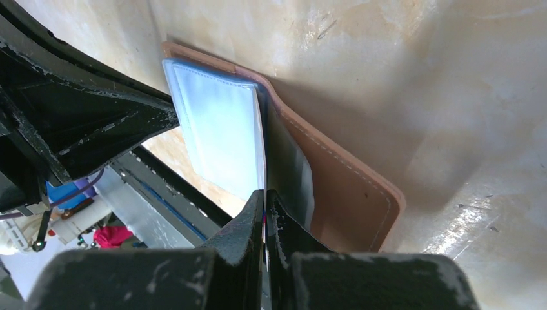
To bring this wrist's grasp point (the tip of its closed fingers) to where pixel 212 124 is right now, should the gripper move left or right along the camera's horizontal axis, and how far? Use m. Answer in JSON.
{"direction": "left", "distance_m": 0.033}

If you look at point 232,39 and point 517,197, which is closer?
point 517,197

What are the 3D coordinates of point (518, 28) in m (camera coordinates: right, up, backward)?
(0.059, 0.031, -0.066)

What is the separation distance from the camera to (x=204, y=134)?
7.02 inches

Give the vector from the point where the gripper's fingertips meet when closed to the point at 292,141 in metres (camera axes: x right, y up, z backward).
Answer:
(0.013, 0.028, 0.014)

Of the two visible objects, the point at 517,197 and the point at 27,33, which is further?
the point at 27,33

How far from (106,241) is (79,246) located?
1.035 ft

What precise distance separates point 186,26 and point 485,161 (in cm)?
14.7

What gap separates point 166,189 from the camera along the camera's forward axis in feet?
1.163

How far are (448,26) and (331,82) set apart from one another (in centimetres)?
4.3

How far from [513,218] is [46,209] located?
0.661 ft

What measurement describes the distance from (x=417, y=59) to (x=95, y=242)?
322.0 centimetres

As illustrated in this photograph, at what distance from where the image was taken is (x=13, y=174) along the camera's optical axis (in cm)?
12.7

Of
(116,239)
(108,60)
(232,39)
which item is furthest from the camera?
(116,239)

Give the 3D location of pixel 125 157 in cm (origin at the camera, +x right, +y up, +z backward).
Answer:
(-21.3, 0.0, -39.7)

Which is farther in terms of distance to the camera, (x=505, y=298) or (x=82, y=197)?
(x=82, y=197)

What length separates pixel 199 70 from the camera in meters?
0.146

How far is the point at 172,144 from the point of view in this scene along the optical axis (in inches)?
10.10

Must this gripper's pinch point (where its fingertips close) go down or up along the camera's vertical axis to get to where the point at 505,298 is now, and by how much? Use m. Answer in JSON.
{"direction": "down", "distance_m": 0.037}

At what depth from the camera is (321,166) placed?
5.32 inches

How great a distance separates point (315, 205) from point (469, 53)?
0.100 metres

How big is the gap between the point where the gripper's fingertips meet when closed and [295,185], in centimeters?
1.7

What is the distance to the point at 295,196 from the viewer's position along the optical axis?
0.146 metres

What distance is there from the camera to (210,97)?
153mm

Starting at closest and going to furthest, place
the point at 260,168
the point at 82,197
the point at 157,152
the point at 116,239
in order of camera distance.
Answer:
1. the point at 260,168
2. the point at 157,152
3. the point at 82,197
4. the point at 116,239

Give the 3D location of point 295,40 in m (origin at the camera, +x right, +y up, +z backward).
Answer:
(0.009, 0.045, -0.108)

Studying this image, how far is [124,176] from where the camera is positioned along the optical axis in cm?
45.9
